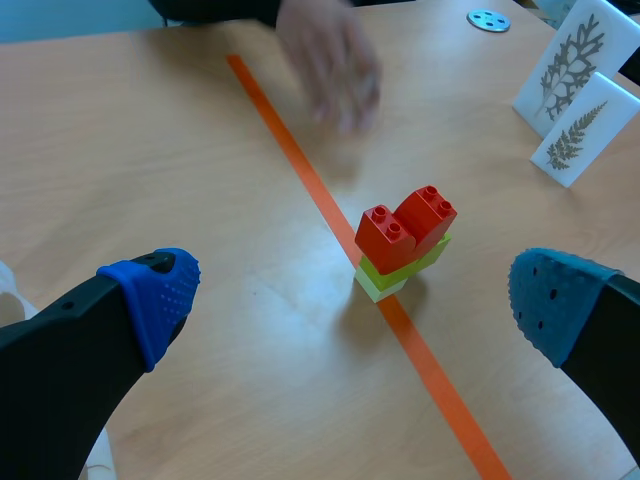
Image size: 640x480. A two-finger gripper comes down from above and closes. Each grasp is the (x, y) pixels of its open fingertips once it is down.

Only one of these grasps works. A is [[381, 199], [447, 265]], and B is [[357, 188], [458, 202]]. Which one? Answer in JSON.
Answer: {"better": "A", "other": "slips"}

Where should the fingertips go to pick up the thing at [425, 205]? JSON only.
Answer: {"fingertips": [[345, 225], [455, 241]]}

